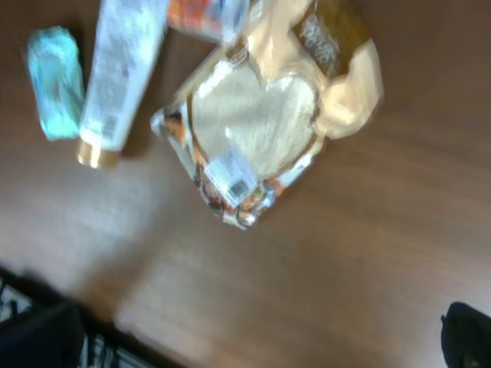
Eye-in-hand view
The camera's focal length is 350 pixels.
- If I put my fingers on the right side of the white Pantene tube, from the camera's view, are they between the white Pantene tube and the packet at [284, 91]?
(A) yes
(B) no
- A
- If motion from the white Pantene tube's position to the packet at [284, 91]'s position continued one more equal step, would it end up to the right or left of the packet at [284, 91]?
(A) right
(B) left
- A
